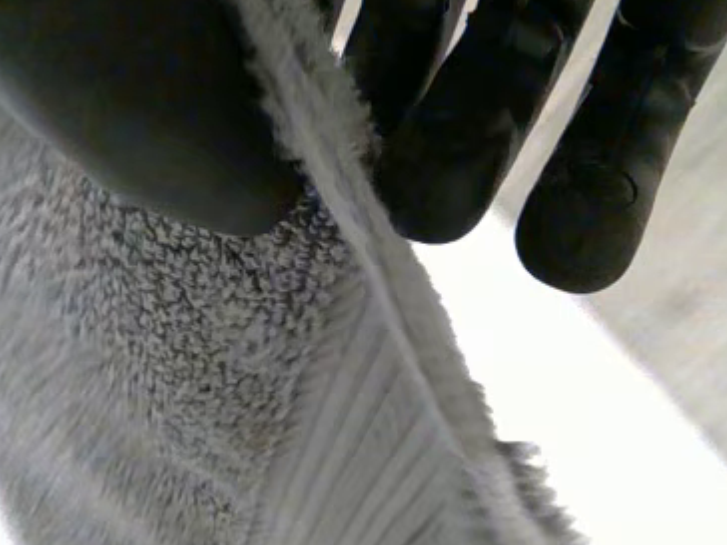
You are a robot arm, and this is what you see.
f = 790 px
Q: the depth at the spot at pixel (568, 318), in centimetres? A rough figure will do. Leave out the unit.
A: 70
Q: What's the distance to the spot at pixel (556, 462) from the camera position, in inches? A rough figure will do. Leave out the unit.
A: 22
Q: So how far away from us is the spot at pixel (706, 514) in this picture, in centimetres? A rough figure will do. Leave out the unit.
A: 60
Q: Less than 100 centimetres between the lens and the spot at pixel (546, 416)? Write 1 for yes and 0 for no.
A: 1
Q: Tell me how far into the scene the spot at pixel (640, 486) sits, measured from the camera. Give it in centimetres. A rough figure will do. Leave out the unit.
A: 58
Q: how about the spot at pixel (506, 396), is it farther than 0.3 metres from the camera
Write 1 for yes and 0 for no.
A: 1
